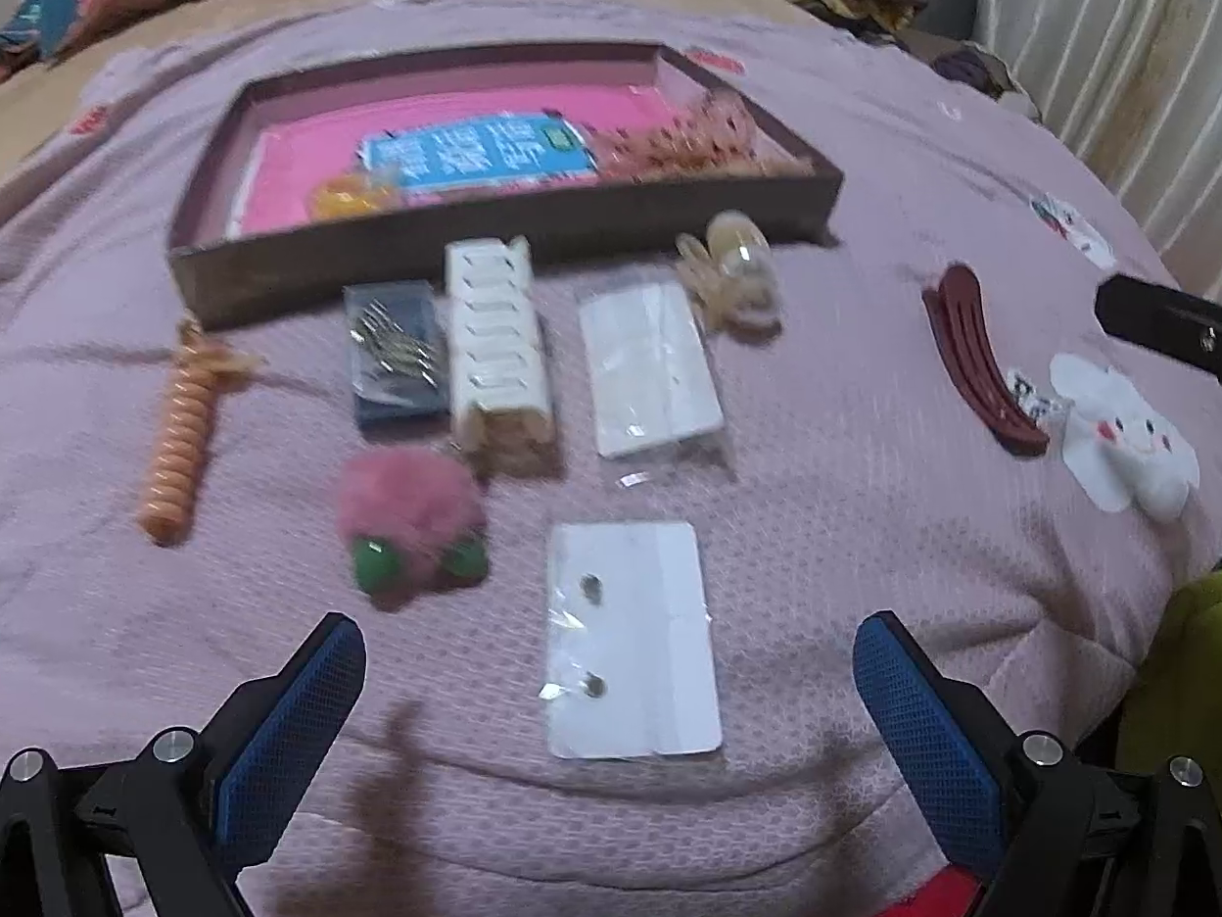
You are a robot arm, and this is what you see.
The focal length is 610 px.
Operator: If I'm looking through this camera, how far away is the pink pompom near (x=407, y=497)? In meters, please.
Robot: 0.144
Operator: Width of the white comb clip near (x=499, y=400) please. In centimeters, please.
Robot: 2.7
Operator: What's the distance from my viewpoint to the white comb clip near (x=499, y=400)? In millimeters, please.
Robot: 162
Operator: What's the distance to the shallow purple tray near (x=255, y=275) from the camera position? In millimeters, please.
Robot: 191
